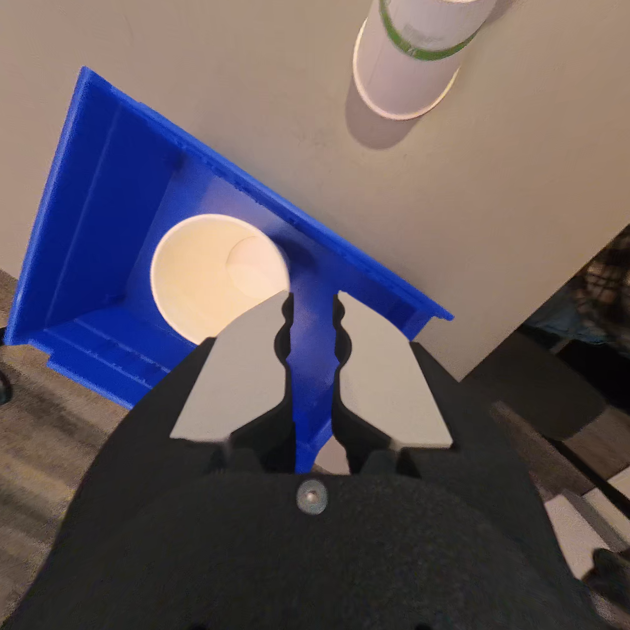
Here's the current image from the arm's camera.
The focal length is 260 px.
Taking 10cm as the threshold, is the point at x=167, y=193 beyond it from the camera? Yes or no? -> yes
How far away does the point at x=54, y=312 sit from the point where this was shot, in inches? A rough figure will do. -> about 9in
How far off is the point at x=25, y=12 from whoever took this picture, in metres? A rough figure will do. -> about 0.23m
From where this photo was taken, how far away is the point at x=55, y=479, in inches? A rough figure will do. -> about 58in
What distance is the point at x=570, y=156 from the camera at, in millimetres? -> about 243mm
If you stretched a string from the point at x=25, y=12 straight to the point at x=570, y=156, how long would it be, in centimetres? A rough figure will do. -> about 50cm
